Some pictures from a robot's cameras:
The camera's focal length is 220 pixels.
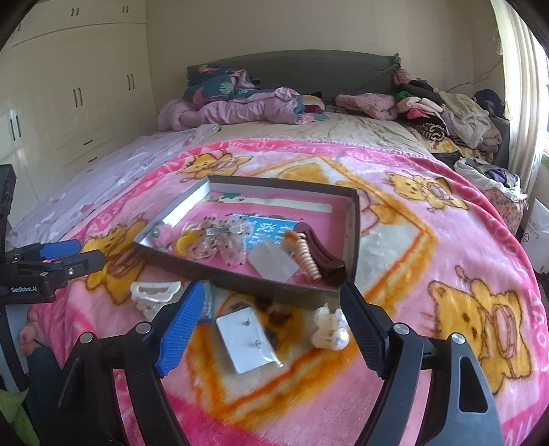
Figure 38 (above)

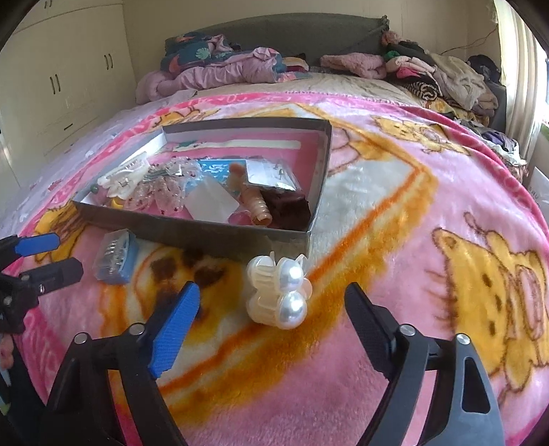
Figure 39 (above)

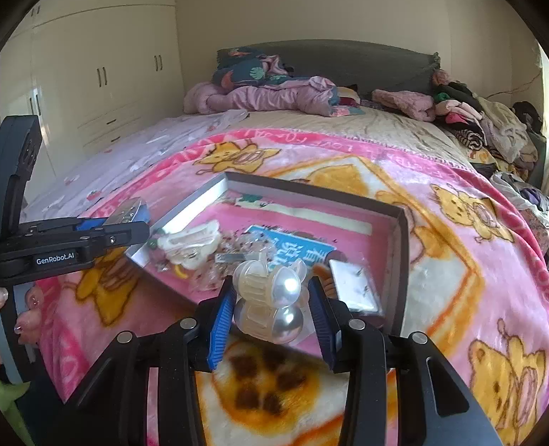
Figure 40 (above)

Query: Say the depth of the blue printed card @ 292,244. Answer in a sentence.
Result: In this image, the depth of the blue printed card @ 292,244 is roughly 273 mm.
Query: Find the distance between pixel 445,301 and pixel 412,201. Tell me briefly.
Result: The estimated distance from pixel 412,201 to pixel 445,301 is 217 mm.
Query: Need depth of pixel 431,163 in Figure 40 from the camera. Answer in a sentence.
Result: Measured from the camera, pixel 431,163 in Figure 40 is 508 mm away.
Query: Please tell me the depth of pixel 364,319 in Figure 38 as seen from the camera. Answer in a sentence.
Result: The estimated depth of pixel 364,319 in Figure 38 from the camera is 81 mm.
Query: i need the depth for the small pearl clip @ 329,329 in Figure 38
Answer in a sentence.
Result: Looking through the camera, the small pearl clip @ 329,329 in Figure 38 is about 176 mm away.
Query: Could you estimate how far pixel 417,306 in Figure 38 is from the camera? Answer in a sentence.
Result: From the lens, pixel 417,306 in Figure 38 is about 196 mm away.
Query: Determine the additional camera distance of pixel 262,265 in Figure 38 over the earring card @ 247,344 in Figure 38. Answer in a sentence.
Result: The front-to-back separation from the earring card @ 247,344 in Figure 38 back to pixel 262,265 in Figure 38 is 80 mm.
